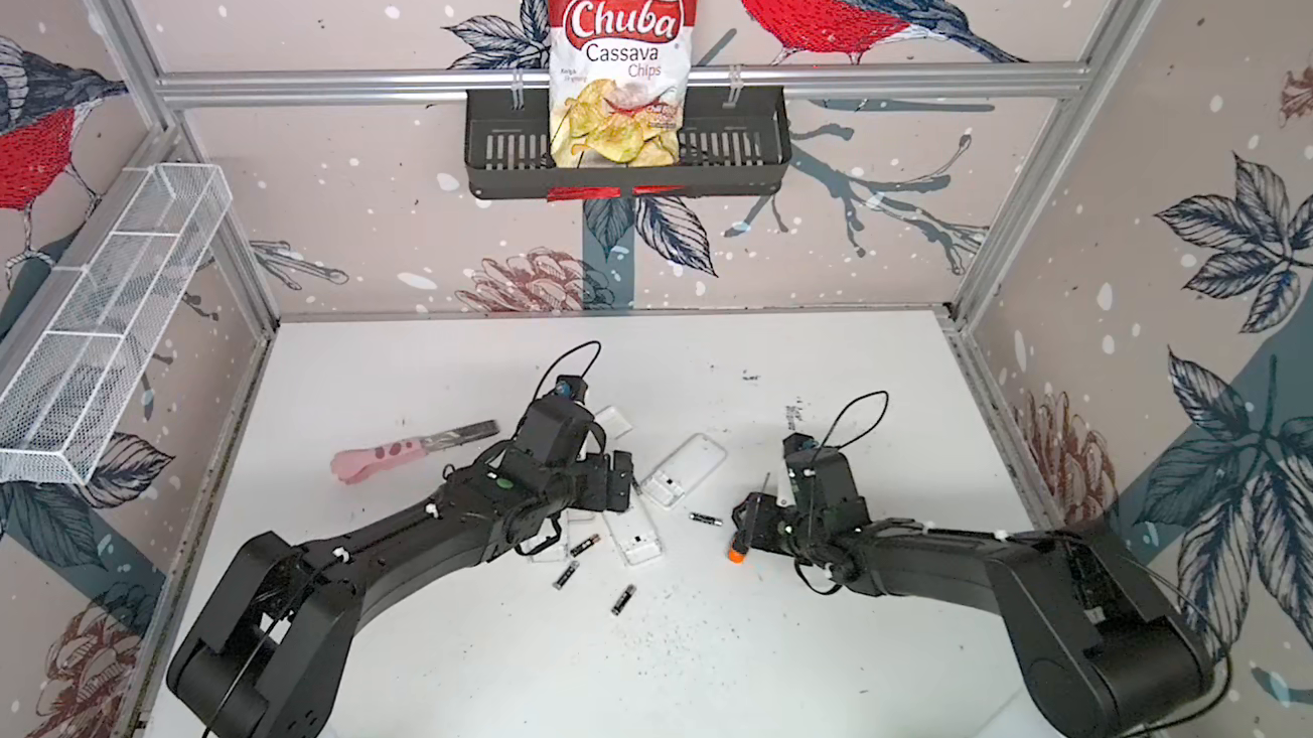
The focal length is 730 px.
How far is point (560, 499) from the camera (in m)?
0.747
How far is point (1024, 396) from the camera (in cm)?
111.6
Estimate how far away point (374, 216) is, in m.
1.132
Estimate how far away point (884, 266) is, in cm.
122.3
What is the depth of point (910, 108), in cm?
100.5
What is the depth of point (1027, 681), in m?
0.507
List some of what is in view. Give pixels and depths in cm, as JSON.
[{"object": "Chuba cassava chips bag", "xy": [618, 78], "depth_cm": 86.2}, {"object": "white wire mesh basket", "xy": [99, 320], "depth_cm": 80.0}]
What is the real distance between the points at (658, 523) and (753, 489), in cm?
14.6
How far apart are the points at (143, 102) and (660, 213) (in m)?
0.725
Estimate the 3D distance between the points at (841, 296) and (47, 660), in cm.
121.3
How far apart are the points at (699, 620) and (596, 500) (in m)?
0.227
